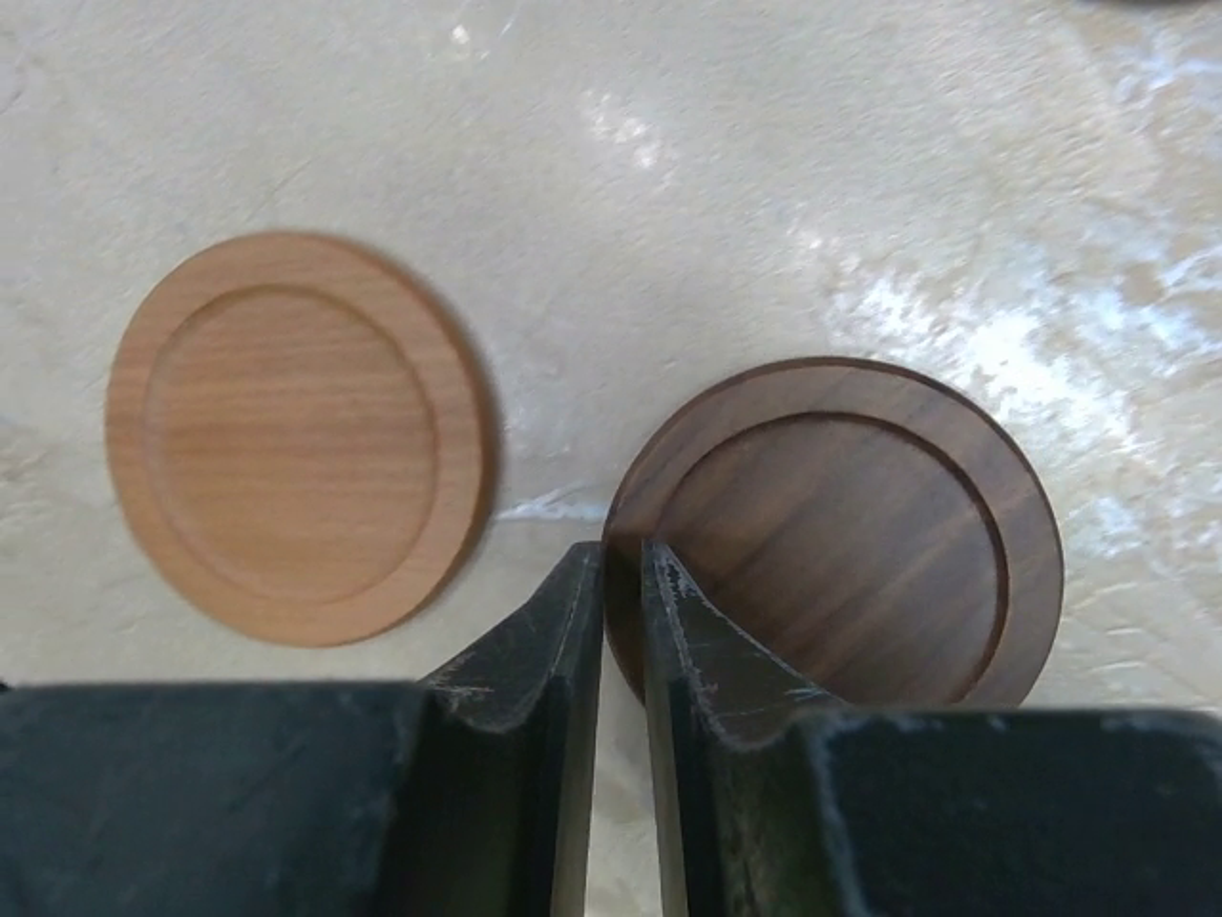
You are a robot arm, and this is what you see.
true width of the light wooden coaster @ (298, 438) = 88mm.
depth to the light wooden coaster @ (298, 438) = 161mm.
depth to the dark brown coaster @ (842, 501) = 141mm.
